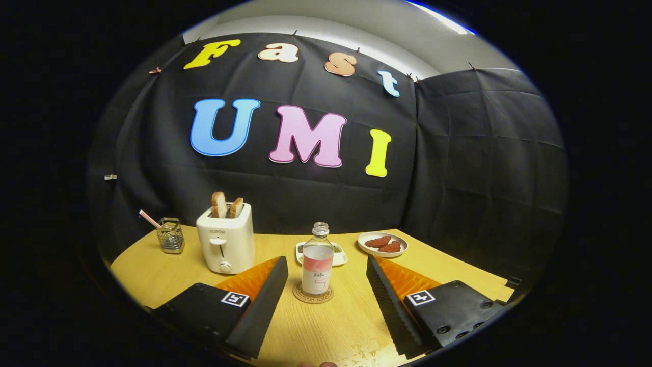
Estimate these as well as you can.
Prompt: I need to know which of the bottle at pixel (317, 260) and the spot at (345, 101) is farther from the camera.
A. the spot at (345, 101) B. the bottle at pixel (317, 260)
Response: A

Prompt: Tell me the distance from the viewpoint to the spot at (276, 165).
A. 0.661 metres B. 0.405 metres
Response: A

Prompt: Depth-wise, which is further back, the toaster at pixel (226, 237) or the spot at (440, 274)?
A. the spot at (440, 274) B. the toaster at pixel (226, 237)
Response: A

